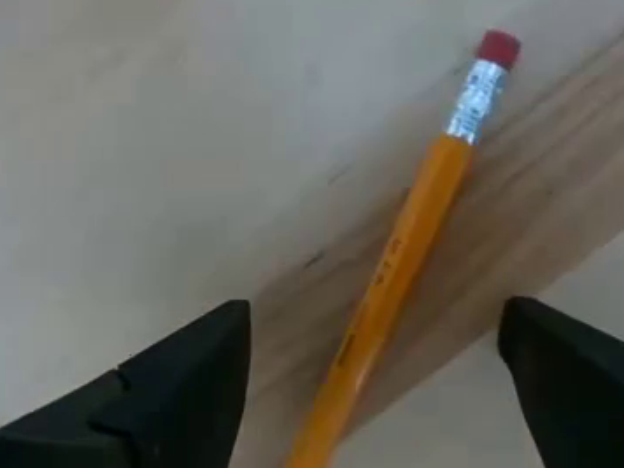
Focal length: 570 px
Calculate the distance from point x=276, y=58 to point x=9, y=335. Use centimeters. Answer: 7.7 cm
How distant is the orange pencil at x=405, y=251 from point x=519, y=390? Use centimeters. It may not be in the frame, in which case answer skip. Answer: 3.2 cm
